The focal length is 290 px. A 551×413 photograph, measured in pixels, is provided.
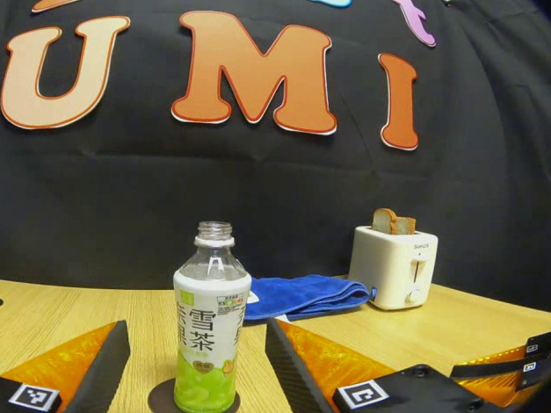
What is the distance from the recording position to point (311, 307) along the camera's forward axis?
0.50m

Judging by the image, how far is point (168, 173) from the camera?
0.50 m

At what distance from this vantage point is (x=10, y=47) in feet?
1.10

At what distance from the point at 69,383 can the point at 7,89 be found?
2.232 ft

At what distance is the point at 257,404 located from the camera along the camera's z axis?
232 millimetres

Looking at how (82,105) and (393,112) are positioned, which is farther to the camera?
(393,112)

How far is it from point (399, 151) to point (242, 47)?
505 mm

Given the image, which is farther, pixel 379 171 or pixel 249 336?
pixel 379 171

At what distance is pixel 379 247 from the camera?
57.3 cm

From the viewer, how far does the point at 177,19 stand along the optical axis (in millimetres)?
480

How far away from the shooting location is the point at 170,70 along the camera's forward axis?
1.568ft

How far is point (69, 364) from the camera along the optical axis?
0.08m

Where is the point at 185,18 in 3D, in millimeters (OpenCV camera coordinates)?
(-163, -489, 481)

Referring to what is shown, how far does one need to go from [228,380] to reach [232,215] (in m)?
0.40

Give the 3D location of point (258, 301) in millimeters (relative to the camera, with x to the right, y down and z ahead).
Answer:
(-22, 196, 486)

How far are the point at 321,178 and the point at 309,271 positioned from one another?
0.834 ft

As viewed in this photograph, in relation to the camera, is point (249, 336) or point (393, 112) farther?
point (393, 112)
